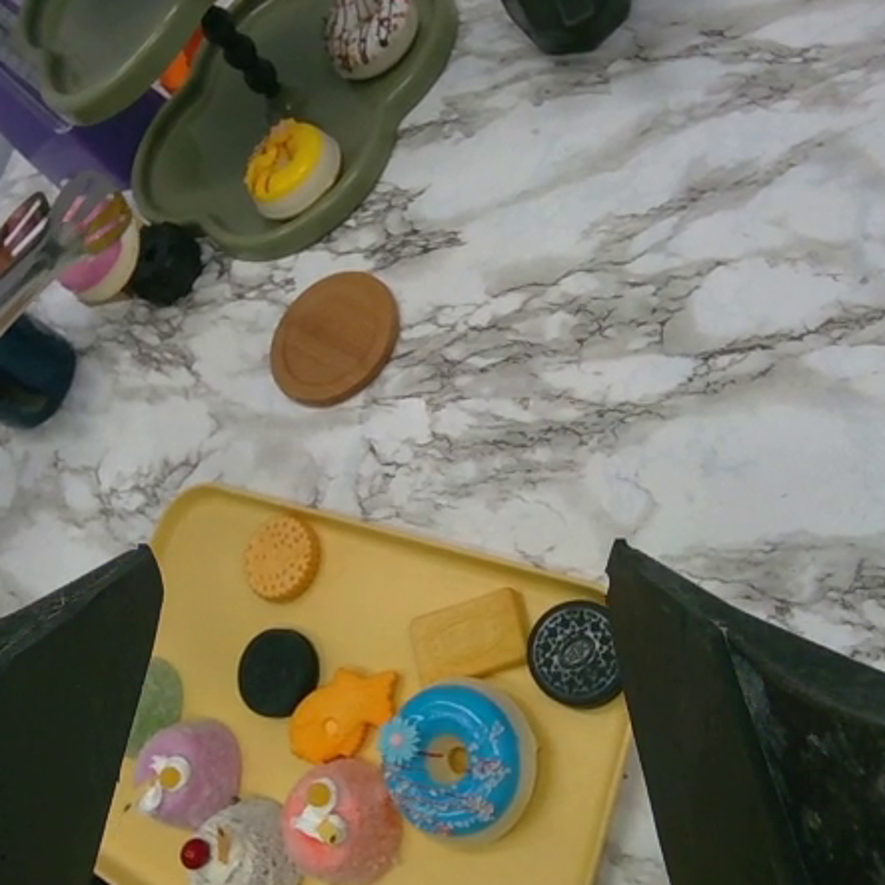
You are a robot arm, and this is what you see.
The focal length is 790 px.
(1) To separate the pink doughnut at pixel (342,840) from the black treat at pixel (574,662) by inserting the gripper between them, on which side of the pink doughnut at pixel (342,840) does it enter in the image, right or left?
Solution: right
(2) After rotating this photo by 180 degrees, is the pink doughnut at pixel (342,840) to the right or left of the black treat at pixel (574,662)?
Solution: right
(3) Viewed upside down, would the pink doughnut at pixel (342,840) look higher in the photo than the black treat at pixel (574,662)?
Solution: yes
